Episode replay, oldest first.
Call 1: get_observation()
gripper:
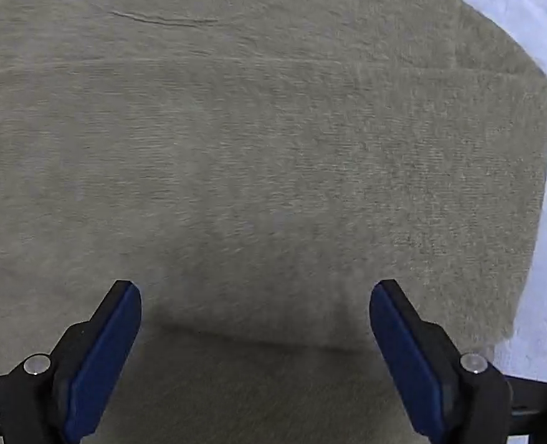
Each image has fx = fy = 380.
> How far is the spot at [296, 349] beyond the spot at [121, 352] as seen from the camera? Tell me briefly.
Around 62 mm, I think.
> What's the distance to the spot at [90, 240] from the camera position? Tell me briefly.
Roughly 161 mm.
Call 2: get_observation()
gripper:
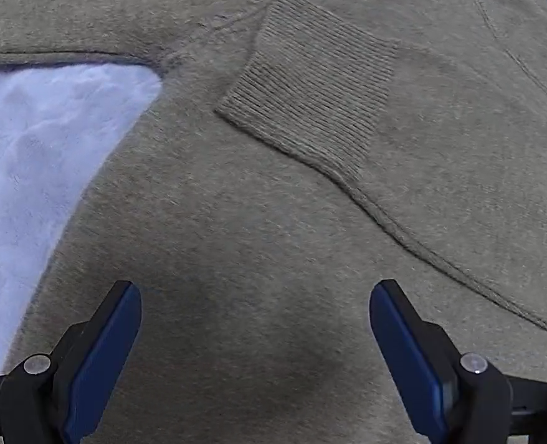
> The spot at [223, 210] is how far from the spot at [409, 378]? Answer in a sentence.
My estimate is 111 mm.
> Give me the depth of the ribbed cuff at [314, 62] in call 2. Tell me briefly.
Close to 179 mm.
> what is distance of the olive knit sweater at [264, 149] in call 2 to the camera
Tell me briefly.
Maybe 174 mm.
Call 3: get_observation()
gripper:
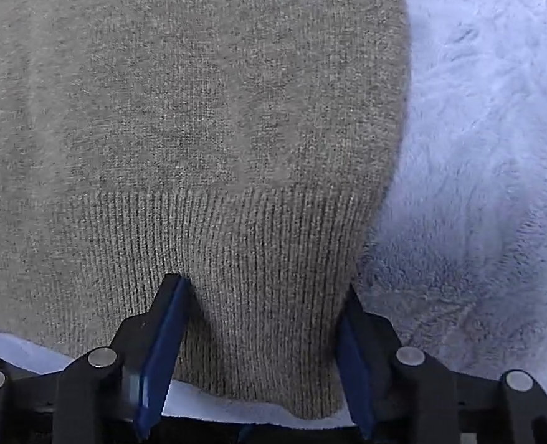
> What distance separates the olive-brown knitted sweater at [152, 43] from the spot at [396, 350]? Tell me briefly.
About 127 mm apart.
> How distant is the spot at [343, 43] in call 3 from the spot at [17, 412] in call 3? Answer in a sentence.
I get 130 mm.
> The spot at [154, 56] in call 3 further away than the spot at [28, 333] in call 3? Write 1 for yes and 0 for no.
0
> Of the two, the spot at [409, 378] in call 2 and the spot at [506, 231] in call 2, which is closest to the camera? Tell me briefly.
Should be the spot at [409, 378] in call 2.
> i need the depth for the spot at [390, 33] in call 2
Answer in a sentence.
It's roughly 187 mm from the lens.
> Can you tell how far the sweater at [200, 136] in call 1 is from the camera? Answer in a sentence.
Its depth is about 171 mm.
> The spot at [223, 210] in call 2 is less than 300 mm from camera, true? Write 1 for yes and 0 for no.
1
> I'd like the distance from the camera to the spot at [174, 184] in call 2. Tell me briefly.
Roughly 168 mm from the viewpoint.
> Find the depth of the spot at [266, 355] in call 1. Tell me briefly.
Approximately 158 mm.
